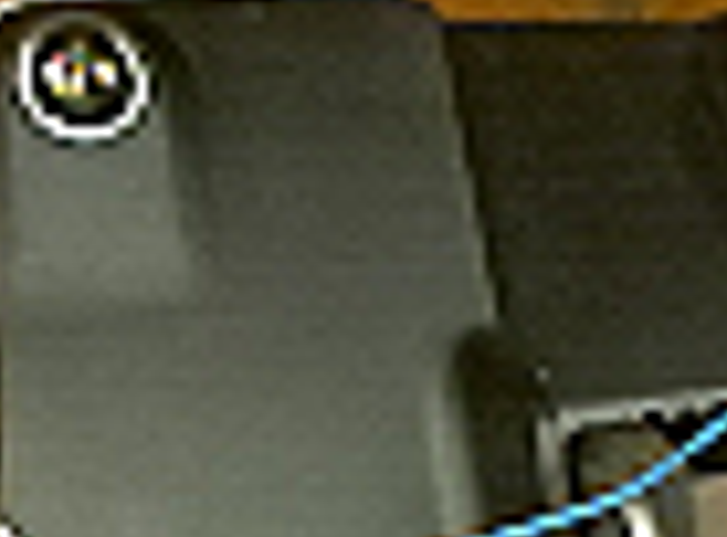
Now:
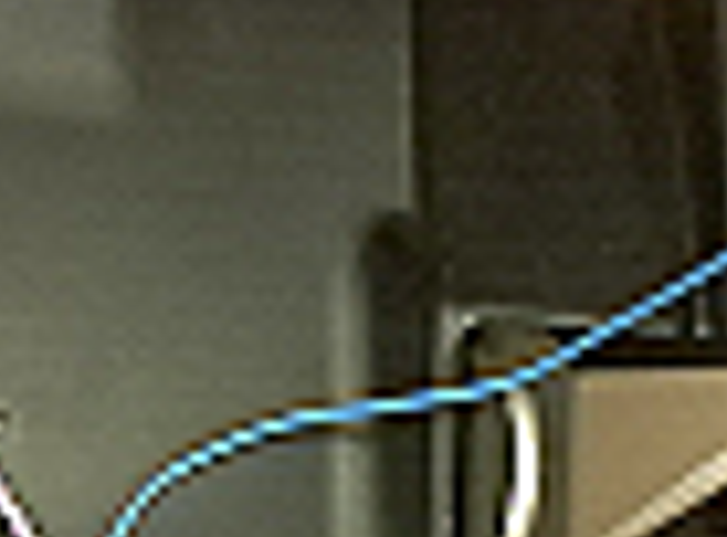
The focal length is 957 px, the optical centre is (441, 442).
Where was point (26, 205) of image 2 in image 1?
[118, 394]
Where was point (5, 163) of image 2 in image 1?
[93, 357]
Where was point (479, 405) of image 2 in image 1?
[595, 521]
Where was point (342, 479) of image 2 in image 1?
out of view
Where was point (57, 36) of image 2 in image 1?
[126, 225]
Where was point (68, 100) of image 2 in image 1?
[144, 284]
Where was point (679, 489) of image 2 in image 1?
out of view
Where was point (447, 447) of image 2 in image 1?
out of view
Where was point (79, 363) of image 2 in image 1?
out of view
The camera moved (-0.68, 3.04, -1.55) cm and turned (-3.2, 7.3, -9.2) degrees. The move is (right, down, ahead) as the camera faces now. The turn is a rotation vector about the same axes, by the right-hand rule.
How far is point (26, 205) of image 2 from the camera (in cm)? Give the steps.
In image 1: (118, 394)
Lens distortion: small
Corrected for the turn = (118, 394) rotated by (3.2, -7.3, 9.2) degrees = (-9, 272)
Shift in y = 272 − 205 = 67 px
Pixels from centre = 272 − 442 = -170 px
Depth = (focal length × move down − pixels from centre × move ahead) ÷ shift = (957 × 3.04 − (-170) × (-1.55)) ÷ 67 = (2909.28 − 263.5) ÷ 67 = 2645.78 ÷ 67 = 39.5 cm
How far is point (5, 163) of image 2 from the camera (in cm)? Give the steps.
In image 1: (93, 357)
Lens distortion: small
Corrected for the turn = (93, 357) rotated by (3.2, -7.3, 9.2) degrees = (-32, 228)
Shift in y = 228 − 163 = 65 px
Pixels from centre = 228 − 442 = -214 px
Depth = (focal length × move down − pixels from centre × move ahead) ÷ shift = (957 × 3.04 − (-214) × (-1.55)) ÷ 65 = (2909.28 − 331.7) ÷ 65 = 2577.58 ÷ 65 = 39.7 cm
